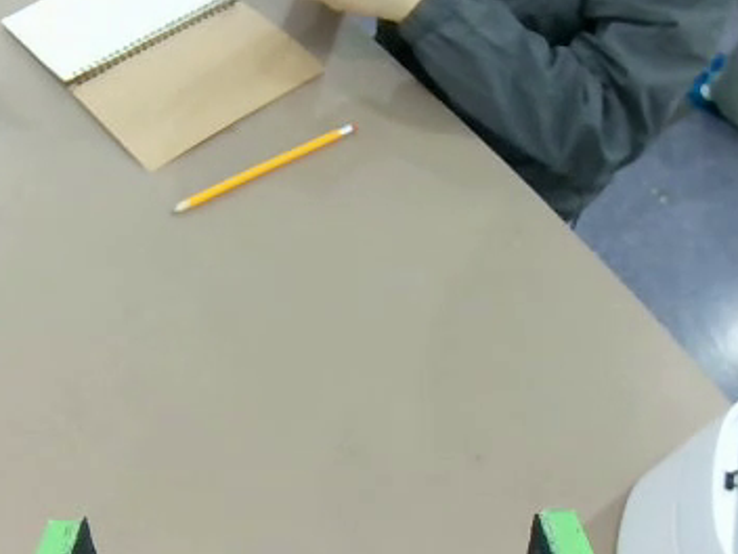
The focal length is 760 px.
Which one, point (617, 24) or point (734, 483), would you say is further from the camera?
point (617, 24)

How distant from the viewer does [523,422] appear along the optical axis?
549mm

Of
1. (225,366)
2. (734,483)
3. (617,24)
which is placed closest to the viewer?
(734,483)

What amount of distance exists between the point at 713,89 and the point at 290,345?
201.2 centimetres

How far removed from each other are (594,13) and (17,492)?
624mm

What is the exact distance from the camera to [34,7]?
0.728 metres

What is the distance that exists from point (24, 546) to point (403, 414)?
28.3 centimetres

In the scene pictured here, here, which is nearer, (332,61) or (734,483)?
(734,483)

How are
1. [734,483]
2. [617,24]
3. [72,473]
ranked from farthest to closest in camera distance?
1. [617,24]
2. [72,473]
3. [734,483]

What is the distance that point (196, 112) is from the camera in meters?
0.671

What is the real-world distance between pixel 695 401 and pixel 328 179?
1.177ft

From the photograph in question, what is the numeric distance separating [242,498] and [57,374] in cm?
16.5

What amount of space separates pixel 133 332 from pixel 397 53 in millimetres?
457

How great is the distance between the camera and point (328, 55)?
2.409ft

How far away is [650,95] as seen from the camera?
645 millimetres

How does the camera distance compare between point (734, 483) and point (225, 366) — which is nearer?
point (734, 483)

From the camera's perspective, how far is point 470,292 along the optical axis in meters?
0.605

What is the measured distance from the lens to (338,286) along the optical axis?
59.2 centimetres

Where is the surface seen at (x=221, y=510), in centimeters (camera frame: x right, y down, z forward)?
(-9.8, 15.6, 48.6)

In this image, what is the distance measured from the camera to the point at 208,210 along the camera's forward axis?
616 mm

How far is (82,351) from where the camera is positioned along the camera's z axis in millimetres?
535

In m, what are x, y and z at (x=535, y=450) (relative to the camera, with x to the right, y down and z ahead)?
(0.123, 0.125, 0.538)

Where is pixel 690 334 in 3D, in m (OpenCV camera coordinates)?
(0.776, 0.130, 1.722)
